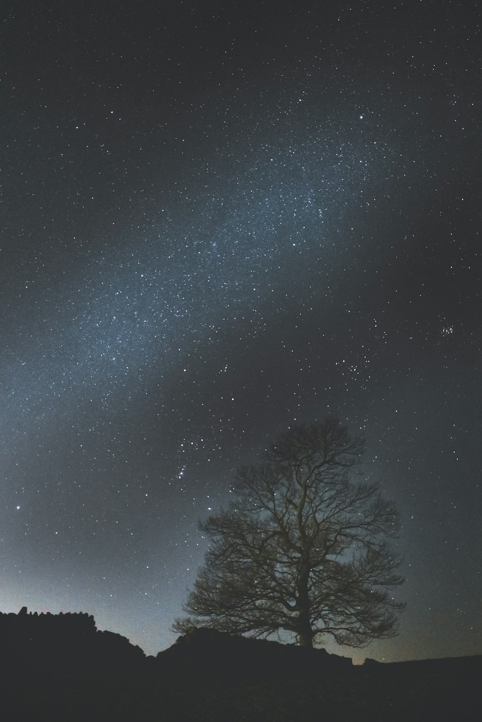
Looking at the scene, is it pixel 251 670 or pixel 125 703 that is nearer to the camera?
pixel 125 703

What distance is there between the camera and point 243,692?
31.4 feet

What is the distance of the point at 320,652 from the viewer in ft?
40.9

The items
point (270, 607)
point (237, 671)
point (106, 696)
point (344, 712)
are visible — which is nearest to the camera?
point (344, 712)

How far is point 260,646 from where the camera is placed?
12641 mm

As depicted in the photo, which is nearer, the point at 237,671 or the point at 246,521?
the point at 237,671

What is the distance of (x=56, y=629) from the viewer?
13.1 meters

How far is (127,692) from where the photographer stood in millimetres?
9617

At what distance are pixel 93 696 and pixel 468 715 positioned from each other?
6.43 m

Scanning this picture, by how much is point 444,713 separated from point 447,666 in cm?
287

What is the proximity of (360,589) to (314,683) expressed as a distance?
4.33m

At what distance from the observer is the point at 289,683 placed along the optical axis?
32.9ft

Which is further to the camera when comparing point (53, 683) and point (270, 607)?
point (270, 607)

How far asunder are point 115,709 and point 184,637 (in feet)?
14.9

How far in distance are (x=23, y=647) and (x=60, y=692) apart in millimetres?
3179

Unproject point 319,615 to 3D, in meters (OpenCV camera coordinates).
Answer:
(2.14, 6.96, 13.94)

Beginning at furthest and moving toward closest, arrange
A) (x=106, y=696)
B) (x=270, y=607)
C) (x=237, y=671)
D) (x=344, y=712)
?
(x=270, y=607), (x=237, y=671), (x=106, y=696), (x=344, y=712)

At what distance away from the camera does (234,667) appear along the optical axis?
1171 cm

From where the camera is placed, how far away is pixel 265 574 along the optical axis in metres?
14.1

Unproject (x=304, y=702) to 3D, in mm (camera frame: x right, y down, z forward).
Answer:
(1067, 5750, 8602)

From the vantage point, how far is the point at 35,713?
855cm

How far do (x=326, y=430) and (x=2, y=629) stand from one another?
10.0 m

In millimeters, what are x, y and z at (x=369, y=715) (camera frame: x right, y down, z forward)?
(1937, 5341, 7676)
